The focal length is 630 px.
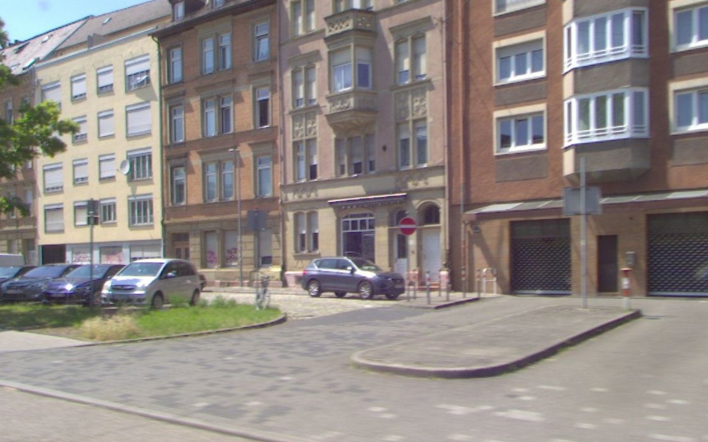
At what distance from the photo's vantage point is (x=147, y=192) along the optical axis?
39507mm

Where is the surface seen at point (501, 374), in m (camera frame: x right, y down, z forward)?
(1.98, 1.97, 8.29)

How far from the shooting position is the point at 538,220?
80.3 ft

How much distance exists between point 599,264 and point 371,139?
38.7ft

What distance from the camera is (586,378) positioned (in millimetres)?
8143

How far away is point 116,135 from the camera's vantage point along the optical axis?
41.4 metres

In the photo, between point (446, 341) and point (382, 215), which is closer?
point (446, 341)

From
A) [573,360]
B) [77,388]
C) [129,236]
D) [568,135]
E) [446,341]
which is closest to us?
[77,388]

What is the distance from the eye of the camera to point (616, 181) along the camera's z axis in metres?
22.6

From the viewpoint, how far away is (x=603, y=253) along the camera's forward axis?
23.2 meters

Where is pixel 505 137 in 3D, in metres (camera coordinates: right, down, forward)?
(6.85, -3.59, 28.81)

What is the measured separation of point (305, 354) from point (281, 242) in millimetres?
22773

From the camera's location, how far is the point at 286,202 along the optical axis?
1300 inches

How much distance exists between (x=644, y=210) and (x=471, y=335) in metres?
11.8

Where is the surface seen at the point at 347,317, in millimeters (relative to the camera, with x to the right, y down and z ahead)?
(-187, 2659, 17998)

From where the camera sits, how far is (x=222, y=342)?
12.3 m

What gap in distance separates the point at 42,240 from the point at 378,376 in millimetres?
43986

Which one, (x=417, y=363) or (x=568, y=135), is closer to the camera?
(x=417, y=363)

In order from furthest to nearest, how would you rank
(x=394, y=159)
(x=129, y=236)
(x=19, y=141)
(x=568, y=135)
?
(x=129, y=236) > (x=394, y=159) > (x=568, y=135) > (x=19, y=141)

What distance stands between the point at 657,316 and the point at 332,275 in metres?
12.8

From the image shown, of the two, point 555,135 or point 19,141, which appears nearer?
point 19,141

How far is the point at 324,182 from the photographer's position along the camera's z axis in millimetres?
31272

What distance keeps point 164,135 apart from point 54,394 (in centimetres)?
3253
